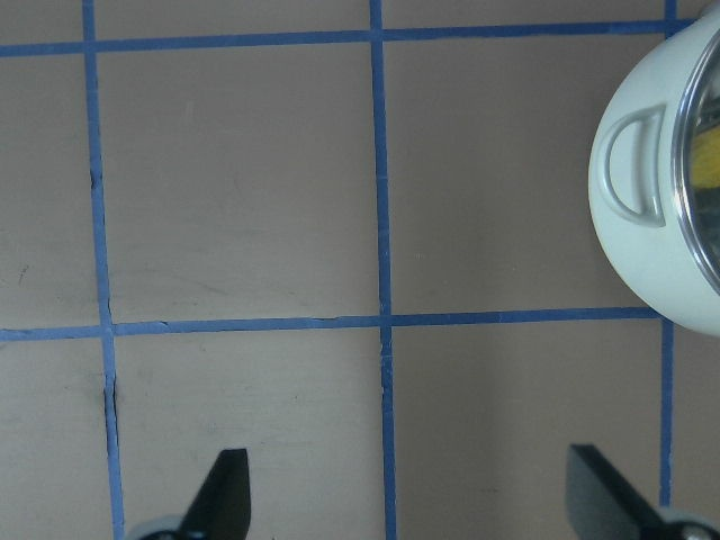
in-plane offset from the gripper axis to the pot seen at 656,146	0.165 m to the right / 0.116 m up
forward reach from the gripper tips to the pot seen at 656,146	0.166 m
